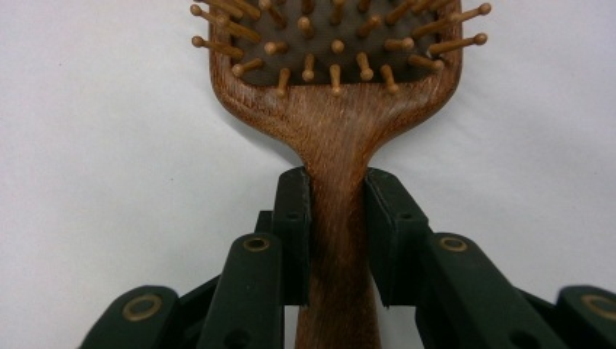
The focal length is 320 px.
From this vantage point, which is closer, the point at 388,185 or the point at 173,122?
the point at 388,185

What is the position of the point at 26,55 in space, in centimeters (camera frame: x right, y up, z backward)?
(-10.6, 4.5, -11.9)

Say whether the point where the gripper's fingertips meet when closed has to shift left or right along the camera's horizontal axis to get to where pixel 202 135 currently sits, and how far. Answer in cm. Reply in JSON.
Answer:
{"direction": "left", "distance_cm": 4.7}

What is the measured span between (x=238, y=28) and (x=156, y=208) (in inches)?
2.69

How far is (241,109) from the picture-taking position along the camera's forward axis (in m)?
0.091

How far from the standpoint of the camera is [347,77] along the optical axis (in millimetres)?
90

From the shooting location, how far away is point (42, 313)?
0.109 m

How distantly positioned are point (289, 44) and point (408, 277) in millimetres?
68

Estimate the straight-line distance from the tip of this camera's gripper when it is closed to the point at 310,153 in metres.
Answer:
0.027

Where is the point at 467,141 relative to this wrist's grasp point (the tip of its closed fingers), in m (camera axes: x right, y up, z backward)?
(0.048, 0.018, 0.000)

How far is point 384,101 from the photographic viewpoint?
3.57 inches

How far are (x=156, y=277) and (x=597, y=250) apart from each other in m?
0.153

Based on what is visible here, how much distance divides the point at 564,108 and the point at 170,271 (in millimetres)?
152

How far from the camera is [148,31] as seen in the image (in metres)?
0.119

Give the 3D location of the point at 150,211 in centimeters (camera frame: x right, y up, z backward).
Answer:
(-5.6, -1.3, -11.2)

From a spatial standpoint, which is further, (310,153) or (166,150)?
(166,150)

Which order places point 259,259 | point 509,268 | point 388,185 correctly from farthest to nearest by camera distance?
point 509,268, point 388,185, point 259,259

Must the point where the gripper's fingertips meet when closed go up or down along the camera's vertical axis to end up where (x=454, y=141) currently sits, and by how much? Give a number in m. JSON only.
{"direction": "up", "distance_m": 0.018}

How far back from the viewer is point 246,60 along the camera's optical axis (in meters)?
0.090

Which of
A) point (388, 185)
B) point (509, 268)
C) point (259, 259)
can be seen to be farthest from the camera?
point (509, 268)

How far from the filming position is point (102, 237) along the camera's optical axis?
0.112 m

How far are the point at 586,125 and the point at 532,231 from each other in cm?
4.3

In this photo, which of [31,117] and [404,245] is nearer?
[404,245]

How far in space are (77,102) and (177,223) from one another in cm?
6.0

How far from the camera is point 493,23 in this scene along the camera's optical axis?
0.384ft

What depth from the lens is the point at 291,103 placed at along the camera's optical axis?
0.300 ft

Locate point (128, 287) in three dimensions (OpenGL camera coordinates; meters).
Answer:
(-0.063, -0.040, -0.110)
